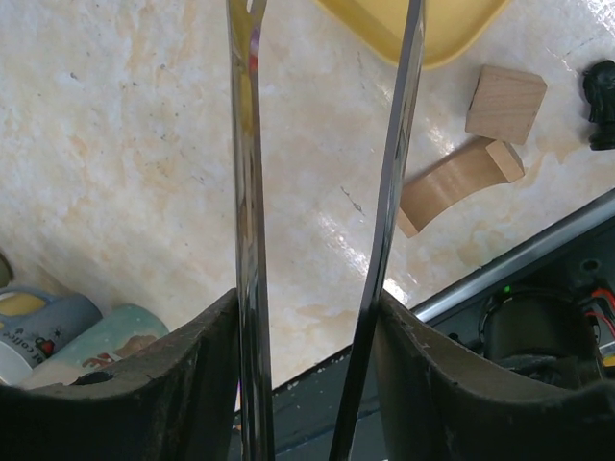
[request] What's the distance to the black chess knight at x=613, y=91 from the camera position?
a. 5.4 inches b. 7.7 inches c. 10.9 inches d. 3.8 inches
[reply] b.
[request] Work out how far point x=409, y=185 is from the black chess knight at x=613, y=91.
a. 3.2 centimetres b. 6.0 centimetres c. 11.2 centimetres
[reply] c.
